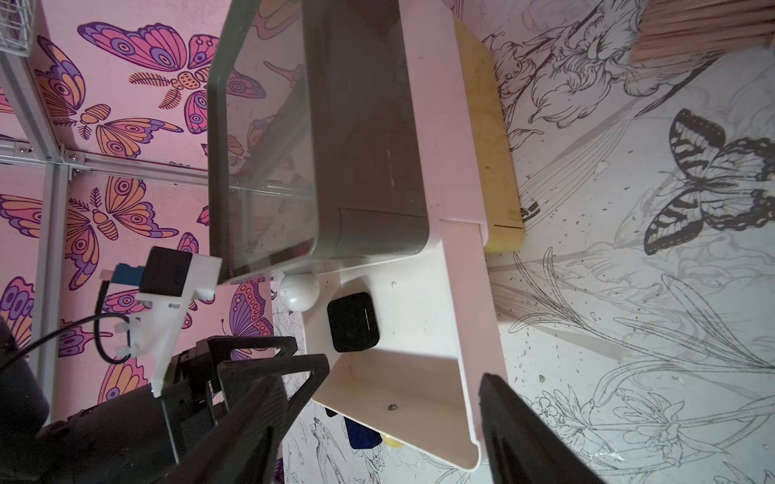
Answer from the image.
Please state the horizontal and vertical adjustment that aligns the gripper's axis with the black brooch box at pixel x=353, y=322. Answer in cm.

3.0 centimeters left; 11.0 centimeters down

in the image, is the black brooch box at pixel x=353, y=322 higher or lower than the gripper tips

higher

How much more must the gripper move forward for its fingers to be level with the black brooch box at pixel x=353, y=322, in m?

0.152 meters

